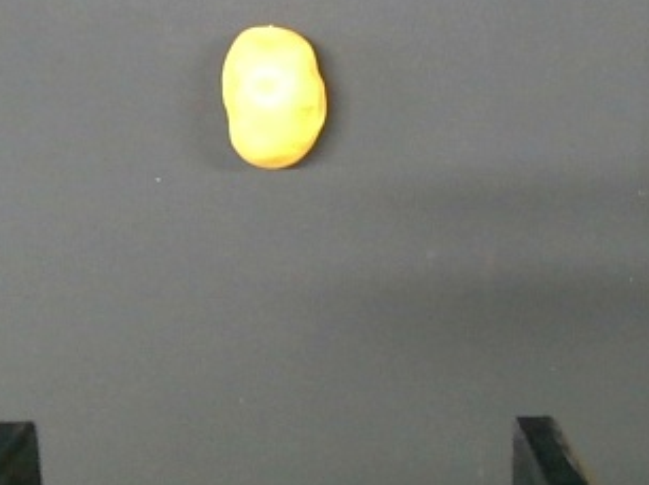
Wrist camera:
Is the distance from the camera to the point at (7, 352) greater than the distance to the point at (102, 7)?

Yep.

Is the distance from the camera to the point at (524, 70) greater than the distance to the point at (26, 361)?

Nope.

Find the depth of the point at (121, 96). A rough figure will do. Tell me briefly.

Roughly 23 inches.

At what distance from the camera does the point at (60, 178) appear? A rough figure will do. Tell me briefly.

23 inches from the camera.

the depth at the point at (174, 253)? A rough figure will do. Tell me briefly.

Looks like 24 inches.

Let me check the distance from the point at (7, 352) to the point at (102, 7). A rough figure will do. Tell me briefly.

Best guess: 11 inches.

